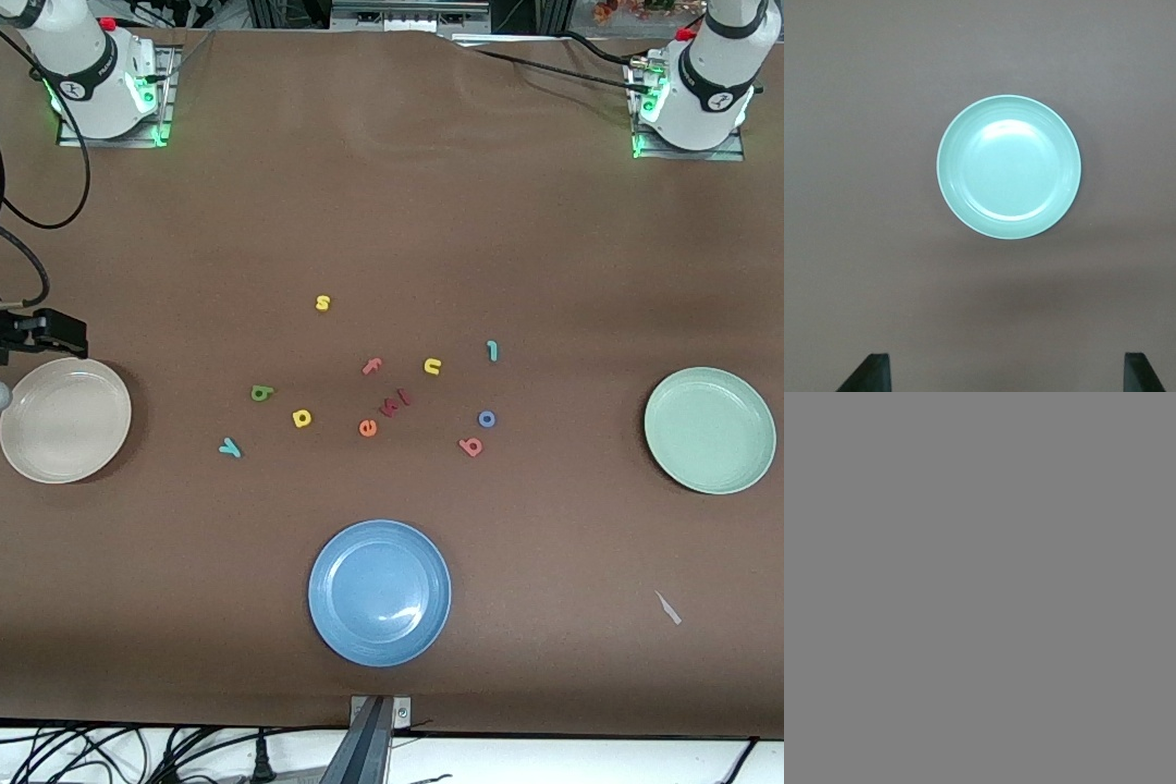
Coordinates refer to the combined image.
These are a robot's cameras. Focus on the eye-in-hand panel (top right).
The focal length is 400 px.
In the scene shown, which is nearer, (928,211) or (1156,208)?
(1156,208)

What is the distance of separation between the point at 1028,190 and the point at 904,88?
0.734ft

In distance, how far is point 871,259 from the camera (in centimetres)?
61.8

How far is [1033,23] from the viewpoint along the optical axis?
1.755 ft

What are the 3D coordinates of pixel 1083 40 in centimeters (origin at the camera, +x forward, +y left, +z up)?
(52.7, -14.0, 21.0)

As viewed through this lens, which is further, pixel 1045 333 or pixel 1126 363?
pixel 1045 333

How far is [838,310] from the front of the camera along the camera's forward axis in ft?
2.095

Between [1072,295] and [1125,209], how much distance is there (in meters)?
0.150

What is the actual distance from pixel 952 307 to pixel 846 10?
0.444m

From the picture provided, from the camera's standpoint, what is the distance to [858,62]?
0.581 meters

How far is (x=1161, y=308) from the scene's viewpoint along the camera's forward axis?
21.89 inches

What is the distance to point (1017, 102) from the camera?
1.748ft

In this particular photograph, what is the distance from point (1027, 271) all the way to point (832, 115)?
1.178 ft

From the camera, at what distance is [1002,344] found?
603mm

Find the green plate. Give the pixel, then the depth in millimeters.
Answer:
(1010, 166), 562 millimeters

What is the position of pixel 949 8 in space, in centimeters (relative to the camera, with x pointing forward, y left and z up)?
(55.1, 3.9, 25.2)

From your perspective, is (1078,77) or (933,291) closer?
(1078,77)

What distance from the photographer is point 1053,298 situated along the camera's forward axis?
58.1cm
